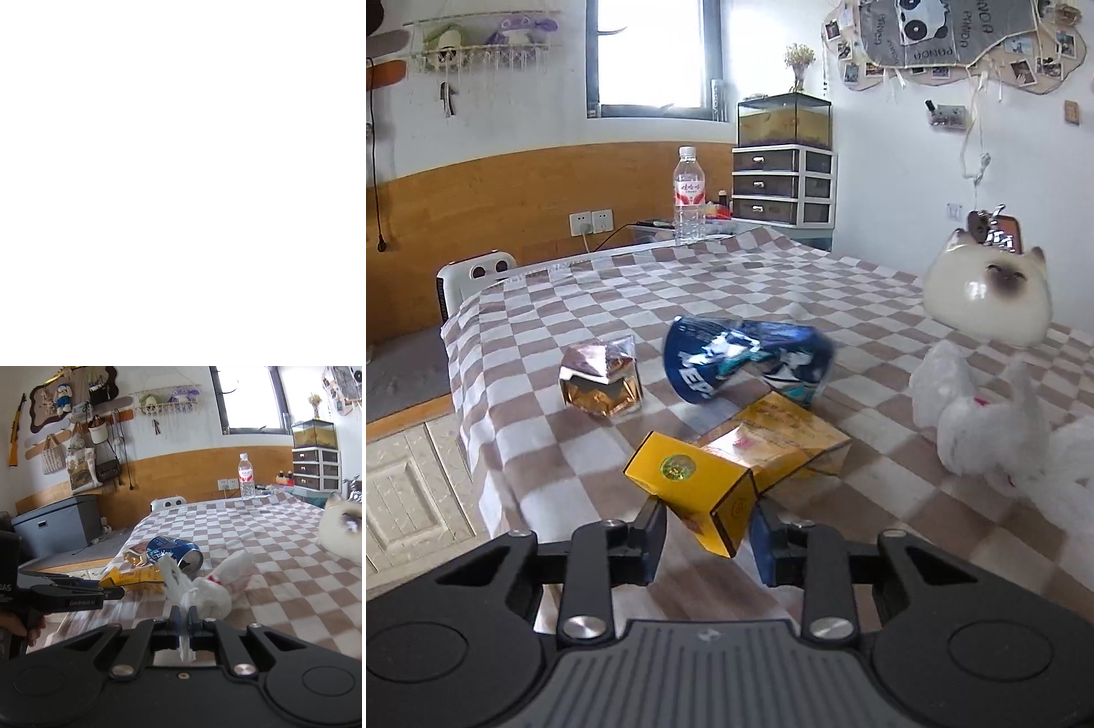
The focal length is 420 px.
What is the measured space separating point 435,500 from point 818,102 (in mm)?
1685

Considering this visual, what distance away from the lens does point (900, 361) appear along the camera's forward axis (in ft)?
1.143

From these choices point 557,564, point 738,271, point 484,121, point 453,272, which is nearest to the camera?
point 557,564

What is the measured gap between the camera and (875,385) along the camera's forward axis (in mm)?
302

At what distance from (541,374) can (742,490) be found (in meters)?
0.248

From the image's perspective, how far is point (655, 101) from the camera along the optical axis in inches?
58.97

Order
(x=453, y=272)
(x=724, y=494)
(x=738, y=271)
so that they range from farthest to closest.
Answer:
(x=453, y=272) > (x=738, y=271) > (x=724, y=494)

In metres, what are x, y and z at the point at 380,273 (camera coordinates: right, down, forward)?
(-1.135, -0.338, 0.993)

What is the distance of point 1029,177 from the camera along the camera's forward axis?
83.3 cm

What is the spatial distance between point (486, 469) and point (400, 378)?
2.970ft

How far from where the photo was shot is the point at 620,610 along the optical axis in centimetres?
13.1

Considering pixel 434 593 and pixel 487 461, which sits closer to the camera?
pixel 434 593

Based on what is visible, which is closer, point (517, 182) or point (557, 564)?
point (557, 564)

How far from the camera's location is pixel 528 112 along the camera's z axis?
3.777 feet

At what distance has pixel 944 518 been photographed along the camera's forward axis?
176 mm

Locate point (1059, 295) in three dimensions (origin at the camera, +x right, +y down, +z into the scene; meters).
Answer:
(0.891, -0.212, 0.862)

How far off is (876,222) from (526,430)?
1.331 m

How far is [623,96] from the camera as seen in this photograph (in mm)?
1405

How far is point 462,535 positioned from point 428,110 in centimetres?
135.9

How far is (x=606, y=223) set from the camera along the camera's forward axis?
147.4cm

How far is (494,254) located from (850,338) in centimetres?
98.0

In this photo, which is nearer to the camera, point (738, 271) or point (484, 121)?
point (738, 271)

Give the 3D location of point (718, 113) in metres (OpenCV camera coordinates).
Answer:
(-0.037, -1.139, 1.648)
